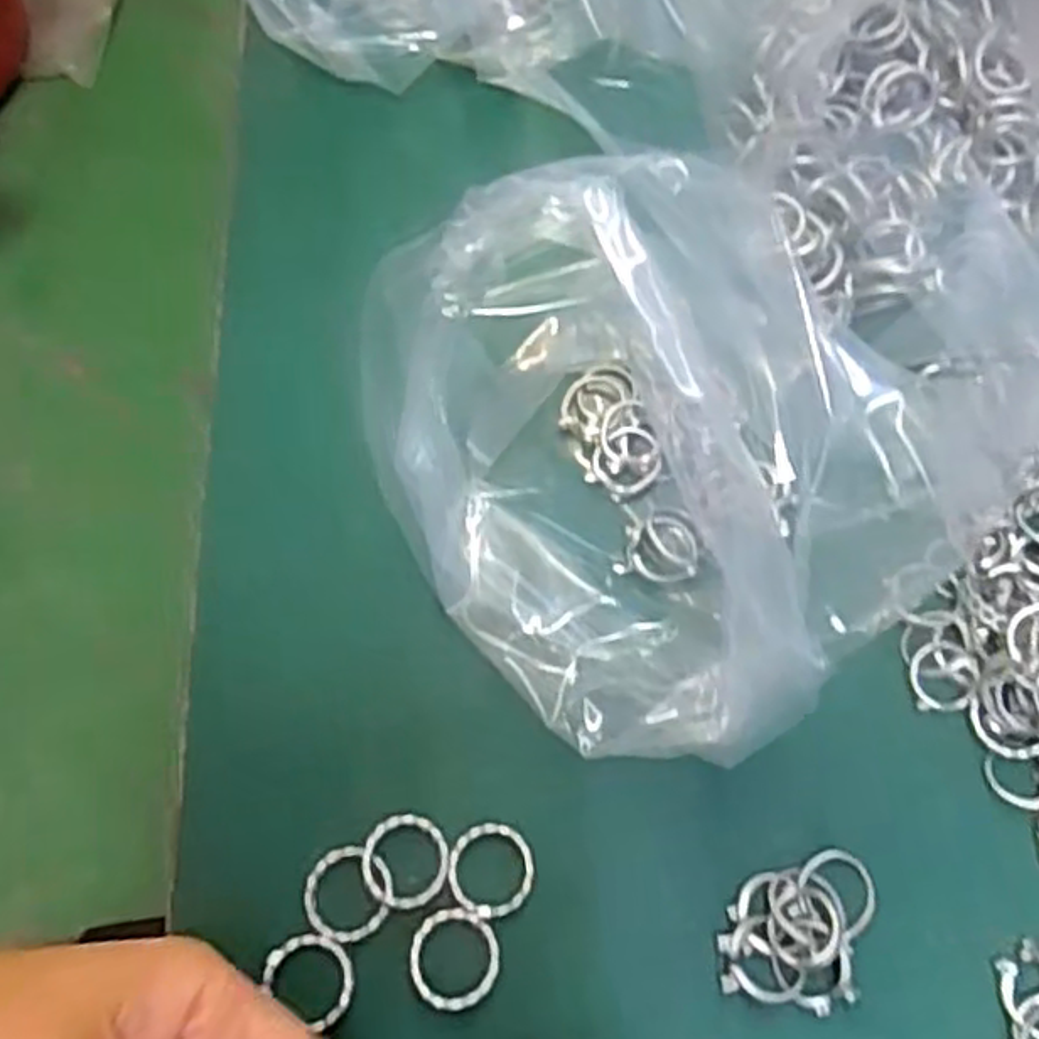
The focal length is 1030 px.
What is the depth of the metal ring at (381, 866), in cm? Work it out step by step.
Endpoints: (405, 813), (405, 912)
Physical span ≈ 2.7 cm
Apparent span = 912 - 813 = 99 px
Depth = focal length · physical span / apparent span = 1030 · 2.7 / 99 = 28.1 cm
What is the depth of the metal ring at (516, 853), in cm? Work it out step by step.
Endpoints: (490, 821), (490, 921)
Physical span ≈ 2.8 cm
Apparent span = 921 - 821 = 100 px
Depth = focal length · physical span / apparent span = 1030 · 2.8 / 100 = 28.8 cm
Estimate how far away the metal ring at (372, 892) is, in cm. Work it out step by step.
Endpoints: (348, 845), (347, 945)
Physical span ≈ 2.7 cm
Apparent span = √((348 - 347)² + (945 - 845)²) = 100 px
Depth = focal length · physical span / apparent span = 1030 · 2.7 / 100 = 27.8 cm
